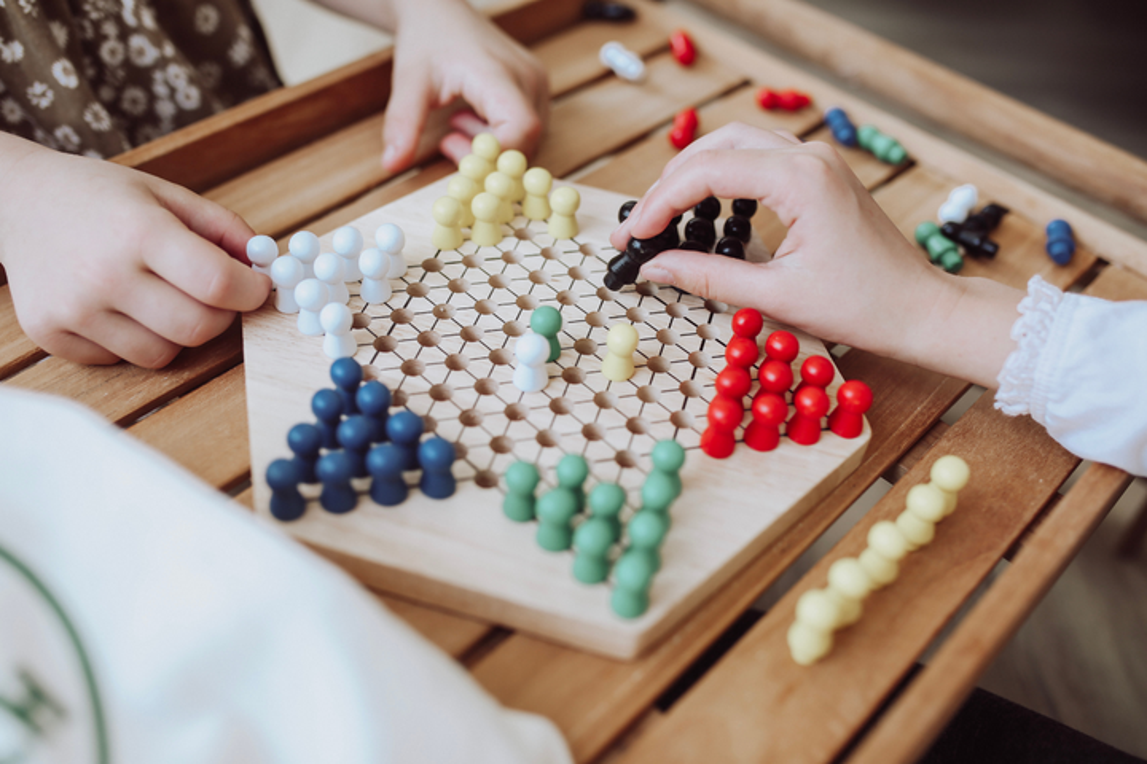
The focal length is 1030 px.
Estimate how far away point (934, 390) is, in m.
0.434
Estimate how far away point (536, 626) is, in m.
0.350
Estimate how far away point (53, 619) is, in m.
0.295
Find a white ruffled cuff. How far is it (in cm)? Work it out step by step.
Location: (1028, 352)
Opposite edges: (1013, 416), (1044, 280)
Span in pixels = √((1044 - 1013)² + (416 - 280)²) = 139 px
Actual span ≈ 5.5 cm
Depth = focal length · actual span / span in pixels = 1030 · 5.5 / 139 = 40.8 cm
